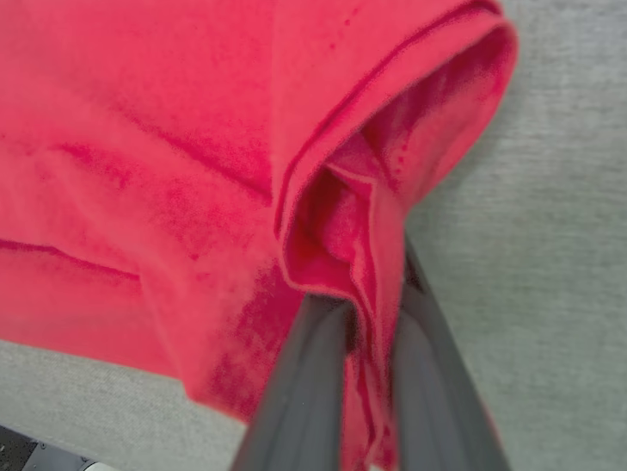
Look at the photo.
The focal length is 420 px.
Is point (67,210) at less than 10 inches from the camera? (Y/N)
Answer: Y
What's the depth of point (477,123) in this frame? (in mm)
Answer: 105 millimeters
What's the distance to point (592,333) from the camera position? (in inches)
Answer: 4.1 inches
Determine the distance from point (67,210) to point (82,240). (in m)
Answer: 0.012 meters
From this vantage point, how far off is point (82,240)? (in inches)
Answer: 6.1 inches
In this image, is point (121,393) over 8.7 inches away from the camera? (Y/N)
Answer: N
